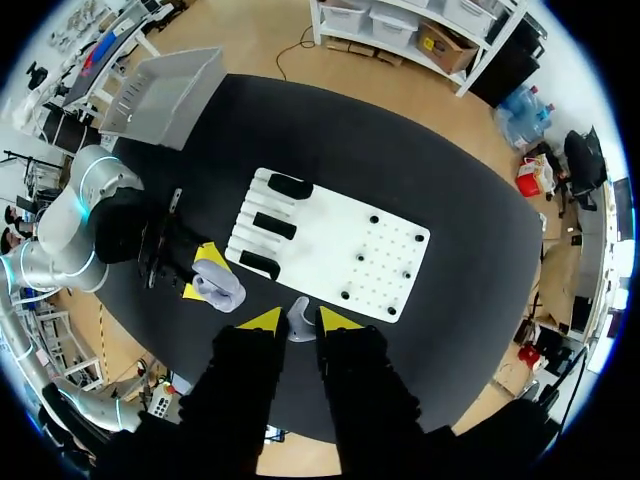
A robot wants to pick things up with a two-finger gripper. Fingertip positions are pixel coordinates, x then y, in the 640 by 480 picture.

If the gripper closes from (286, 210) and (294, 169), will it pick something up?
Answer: Yes

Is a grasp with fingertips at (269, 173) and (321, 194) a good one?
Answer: Yes

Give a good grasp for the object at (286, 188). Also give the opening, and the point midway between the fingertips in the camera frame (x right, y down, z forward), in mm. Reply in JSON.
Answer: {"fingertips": [[285, 204], [298, 175]], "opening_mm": 48, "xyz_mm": [-23, -65, 309]}

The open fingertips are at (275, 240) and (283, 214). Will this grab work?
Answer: Yes

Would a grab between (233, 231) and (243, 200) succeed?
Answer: No

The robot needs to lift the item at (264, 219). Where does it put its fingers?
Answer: [[272, 239], [282, 213]]

